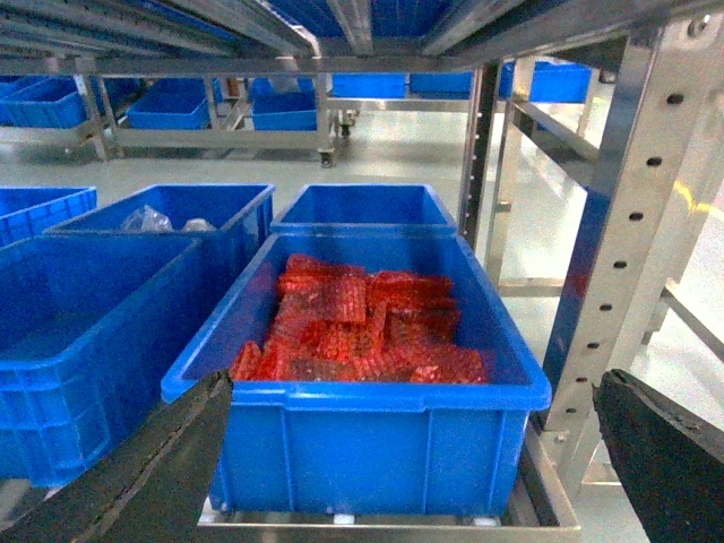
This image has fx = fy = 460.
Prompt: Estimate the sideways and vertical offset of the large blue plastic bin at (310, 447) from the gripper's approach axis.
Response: To line the gripper up with the large blue plastic bin at (310, 447) in its own frame, it should move 7 cm to the left and 27 cm down.

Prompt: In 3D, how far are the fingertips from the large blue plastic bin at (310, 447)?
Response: The separation between the fingertips and the large blue plastic bin at (310, 447) measures 35 cm.

